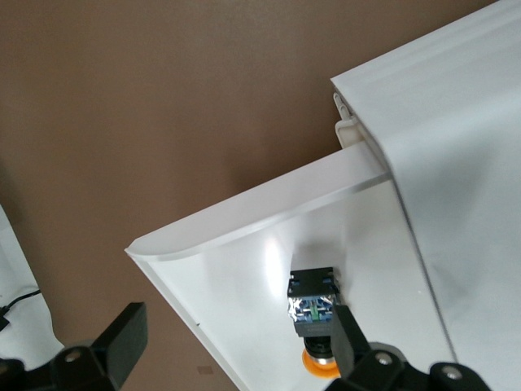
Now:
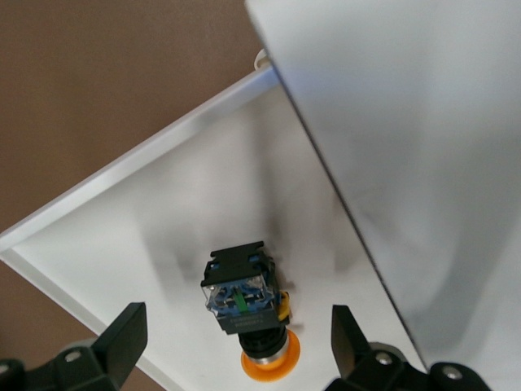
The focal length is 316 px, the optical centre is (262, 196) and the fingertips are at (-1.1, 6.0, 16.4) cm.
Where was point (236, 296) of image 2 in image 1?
[312, 307]
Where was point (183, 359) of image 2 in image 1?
[248, 355]
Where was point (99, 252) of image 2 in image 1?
[206, 263]
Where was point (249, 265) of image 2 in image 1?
[324, 285]
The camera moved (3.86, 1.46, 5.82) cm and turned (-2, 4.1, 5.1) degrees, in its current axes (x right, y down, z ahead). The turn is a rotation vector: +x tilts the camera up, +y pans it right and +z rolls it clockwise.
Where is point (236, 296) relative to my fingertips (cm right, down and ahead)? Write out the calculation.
In image 1: (312, 307)
Lens distortion: small
Without the rotation = (312, 307) rotated by (2, -4.1, -5.1) degrees = (298, 290)
Parallax in x = 298 − 236 = 62 px
Pixels from centre = 298 − 262 = 36 px
Depth = (focal length × move right − pixels from centre × move ahead) / parallax = (316 × 3.86 − 36 × 5.82) / 62 = (1219.76 − 209.52) / 62 = 1010.24 / 62 = 16.3 cm
Right of the camera = (x − centre x) × depth / focal length = (236 − 262) × 16.3 / 316 = -1.3 cm
Down from the camera = (y − centre y) × depth / focal length = (296 − 196) × 16.3 / 316 = 5.2 cm
Offset = (right, down, depth) − fingertips = (-1.3, 5.2, 16.3) − (-1.1, 6.0, 16.4) = (-0.2, -0.8, -0.1) cm
Would the fingertips close on that exact spot? yes
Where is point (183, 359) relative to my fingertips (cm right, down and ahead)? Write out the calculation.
In image 1: (248, 355)
Lens distortion: small
Without the rotation = (248, 355) rotated by (2, -4.1, -5.1) degrees = (239, 344)
Parallax in x = 239 − 183 = 56 px
Pixels from centre = 239 − 262 = -23 px
Depth = (focal length × move right − pixels from centre × move ahead) / parallax = (316 × 3.86 − (-23) × 5.82) / 56 = (1219.76 − (-133.86)) / 56 = 1353.62 / 56 = 24.2 cm
Right of the camera = (x − centre x) × depth / focal length = (183 − 262) × 24.2 / 316 = -6.0 cm
Down from the camera = (y − centre y) × depth / focal length = (359 − 196) × 24.2 / 316 = 12.5 cm
Offset = (right, down, depth) − fingertips = (-6.0, 12.5, 24.2) − (-1.1, 6.0, 16.4) = (-4.9, 6.5, 7.8) cm
Would the fingertips close on that exact spot? no
